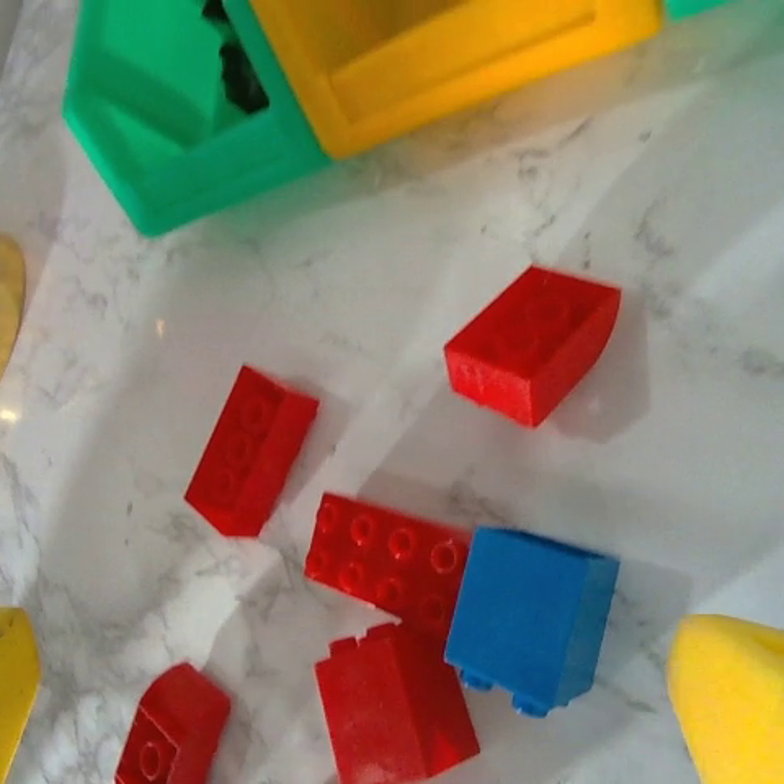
The blue brick at 533,618 is how far from the camera? Give it in millimeters. Leave out the unit. -> 164
Please report the left/right offset of the blue brick at 533,618 from the gripper. Give it in millimeters. -> right by 46
